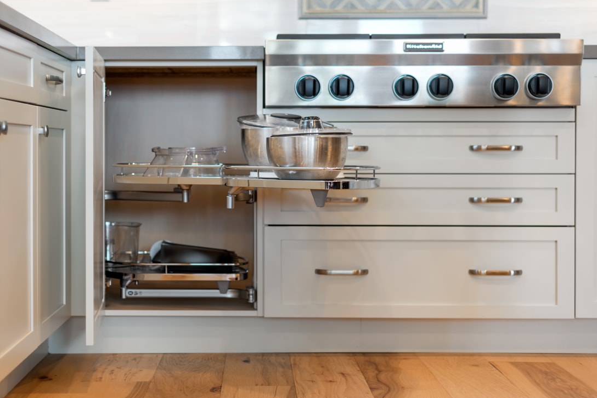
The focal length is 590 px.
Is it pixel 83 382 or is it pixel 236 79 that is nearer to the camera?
pixel 83 382

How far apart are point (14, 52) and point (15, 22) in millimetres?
68

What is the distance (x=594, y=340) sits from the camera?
6.00ft

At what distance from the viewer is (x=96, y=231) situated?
1.48 metres

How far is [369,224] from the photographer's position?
1.75 metres

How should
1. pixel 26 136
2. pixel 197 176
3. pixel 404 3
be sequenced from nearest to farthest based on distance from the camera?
pixel 26 136 < pixel 197 176 < pixel 404 3

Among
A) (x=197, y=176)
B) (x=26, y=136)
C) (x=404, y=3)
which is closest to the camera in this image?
(x=26, y=136)

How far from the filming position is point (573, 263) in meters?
1.76

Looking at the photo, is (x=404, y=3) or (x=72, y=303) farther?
(x=404, y=3)

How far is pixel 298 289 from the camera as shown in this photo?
176cm

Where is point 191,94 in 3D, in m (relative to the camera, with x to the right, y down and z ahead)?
(-0.40, -0.40, 2.22)

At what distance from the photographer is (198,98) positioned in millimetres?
2221

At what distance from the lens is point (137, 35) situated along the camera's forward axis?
2198 millimetres

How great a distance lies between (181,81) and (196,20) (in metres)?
0.24

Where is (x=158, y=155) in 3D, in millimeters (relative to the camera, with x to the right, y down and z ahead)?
(-407, -127, 1705)

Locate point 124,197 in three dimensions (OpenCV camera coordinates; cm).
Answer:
(-60, -1, 204)

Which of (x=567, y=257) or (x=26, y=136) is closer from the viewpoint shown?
(x=26, y=136)

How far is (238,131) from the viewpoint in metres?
2.22

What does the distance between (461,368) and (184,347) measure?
0.83 m

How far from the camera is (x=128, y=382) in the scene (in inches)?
61.7

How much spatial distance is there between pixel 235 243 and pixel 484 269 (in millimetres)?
934

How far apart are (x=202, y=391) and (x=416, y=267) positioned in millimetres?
709

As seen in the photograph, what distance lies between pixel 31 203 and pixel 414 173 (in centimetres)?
104
